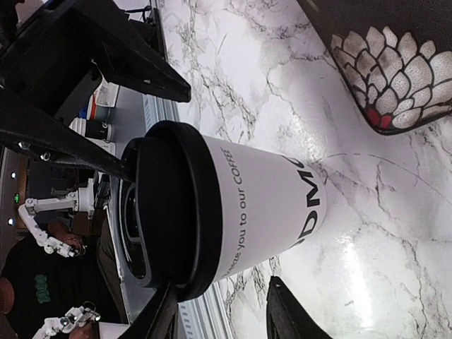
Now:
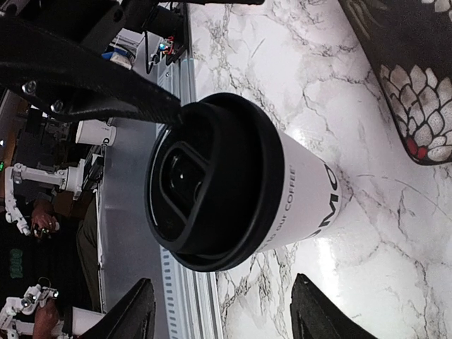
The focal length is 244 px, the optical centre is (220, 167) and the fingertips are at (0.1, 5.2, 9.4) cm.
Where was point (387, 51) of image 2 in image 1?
[336, 19]
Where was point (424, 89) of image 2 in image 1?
[384, 50]
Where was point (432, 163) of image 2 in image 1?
[398, 131]
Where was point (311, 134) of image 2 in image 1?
[279, 121]
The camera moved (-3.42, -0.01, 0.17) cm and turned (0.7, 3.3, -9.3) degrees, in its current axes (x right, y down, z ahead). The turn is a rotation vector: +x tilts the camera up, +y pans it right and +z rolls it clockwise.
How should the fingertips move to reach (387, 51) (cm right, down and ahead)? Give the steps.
Match in image 1: (336, 19)
Lens distortion: too large to triangulate
Estimated depth ≈ 13.4 cm
Right of the camera ≈ 12.1 cm
Down from the camera ≈ -8.4 cm
From the fingertips = (right, down, depth) - fingertips = (12.1, -8.4, 13.4) - (0.1, 5.2, 9.4) = (12.0, -13.6, 4.0) cm
Between the fingers? no
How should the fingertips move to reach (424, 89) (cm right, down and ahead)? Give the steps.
Match in image 1: (384, 50)
Lens distortion: too large to triangulate
Estimated depth ≈ 11.6 cm
Right of the camera ≈ 13.6 cm
Down from the camera ≈ -5.2 cm
From the fingertips = (right, down, depth) - fingertips = (13.6, -5.2, 11.6) - (0.1, 5.2, 9.4) = (13.5, -10.4, 2.2) cm
Between the fingers? no
